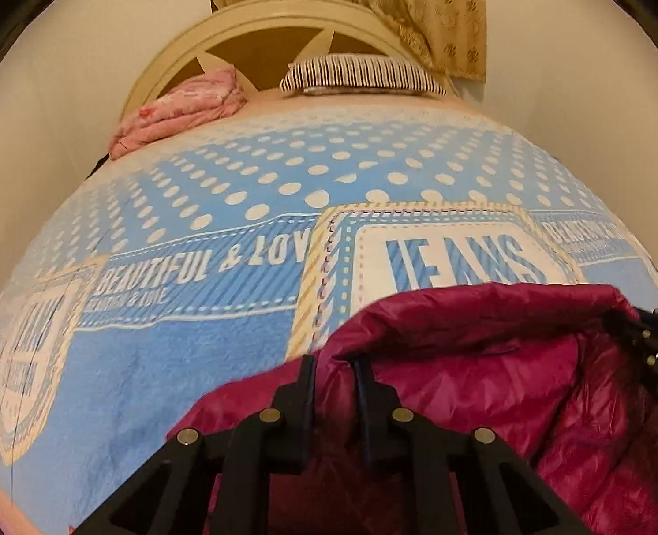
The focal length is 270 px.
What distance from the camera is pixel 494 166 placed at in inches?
15.94

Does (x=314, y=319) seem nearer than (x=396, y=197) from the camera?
Yes

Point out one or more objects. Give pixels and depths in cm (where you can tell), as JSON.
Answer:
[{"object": "blue dotted blanket", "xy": [197, 262], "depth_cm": 25.8}, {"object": "magenta puffer jacket", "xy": [506, 377], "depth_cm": 13.2}, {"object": "striped pillow", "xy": [365, 72], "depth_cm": 83.9}, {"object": "folded pink quilt", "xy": [184, 108], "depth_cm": 74.7}, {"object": "cream headboard", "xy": [259, 37]}]

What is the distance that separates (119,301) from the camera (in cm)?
22.7

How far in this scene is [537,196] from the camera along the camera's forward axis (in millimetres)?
338

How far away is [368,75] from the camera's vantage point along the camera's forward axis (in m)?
0.84

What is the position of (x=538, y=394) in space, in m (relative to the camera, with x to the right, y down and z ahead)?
(0.135, 0.077, 0.121)

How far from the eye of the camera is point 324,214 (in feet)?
0.98

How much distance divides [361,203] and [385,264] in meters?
0.10

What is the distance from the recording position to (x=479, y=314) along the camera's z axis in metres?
0.13

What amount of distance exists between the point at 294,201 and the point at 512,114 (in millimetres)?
1696

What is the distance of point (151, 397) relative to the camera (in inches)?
6.10

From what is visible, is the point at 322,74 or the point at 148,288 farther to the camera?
the point at 322,74

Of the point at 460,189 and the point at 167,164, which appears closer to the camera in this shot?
the point at 460,189

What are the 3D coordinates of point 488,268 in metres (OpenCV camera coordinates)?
(0.154, -0.002, 0.231)

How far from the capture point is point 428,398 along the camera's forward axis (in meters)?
0.12

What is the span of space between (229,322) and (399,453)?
0.17m

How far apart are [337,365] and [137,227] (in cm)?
38.6
